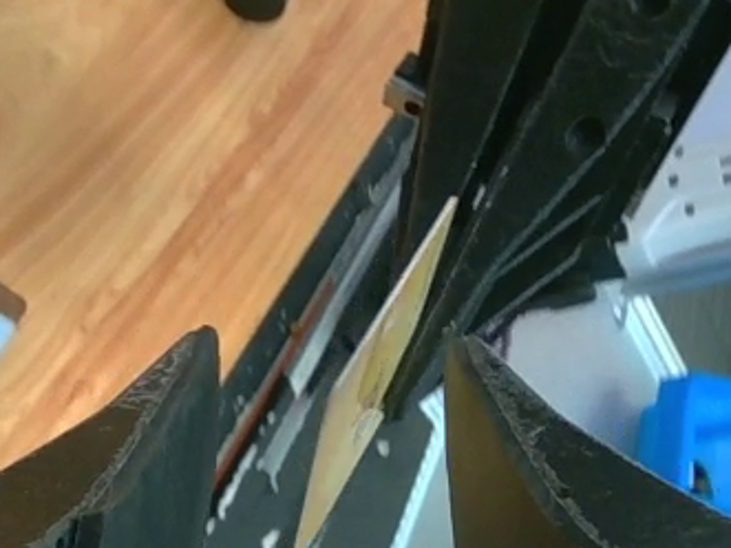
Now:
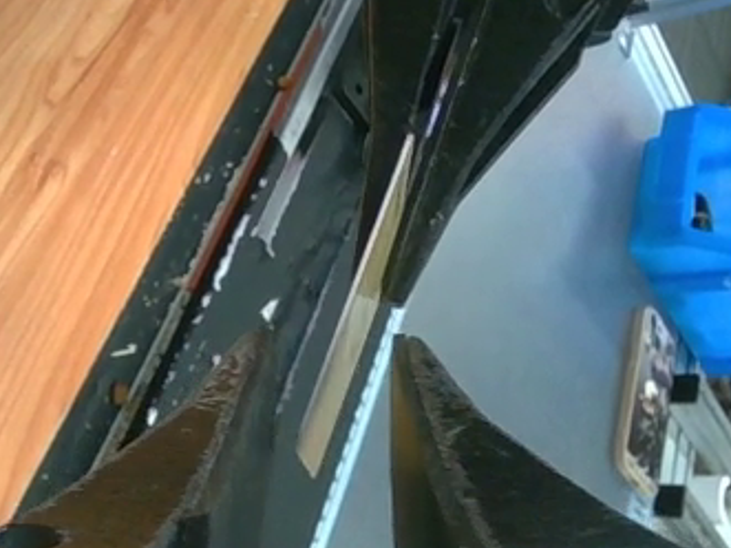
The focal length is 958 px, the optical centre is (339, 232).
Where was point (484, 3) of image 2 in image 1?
moved
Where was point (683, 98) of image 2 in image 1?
[679, 370]
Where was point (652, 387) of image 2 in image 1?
out of view
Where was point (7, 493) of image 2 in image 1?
out of view
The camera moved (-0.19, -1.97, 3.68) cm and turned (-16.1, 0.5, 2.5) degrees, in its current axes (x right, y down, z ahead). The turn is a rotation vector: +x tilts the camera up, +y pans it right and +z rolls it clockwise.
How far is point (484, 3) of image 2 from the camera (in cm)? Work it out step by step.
Match in image 1: it moved, so can't triangulate
Depth ≈ 17.2 cm
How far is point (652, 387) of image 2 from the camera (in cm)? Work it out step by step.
Match in image 1: out of view, so can't triangulate
Depth ≈ 80.0 cm
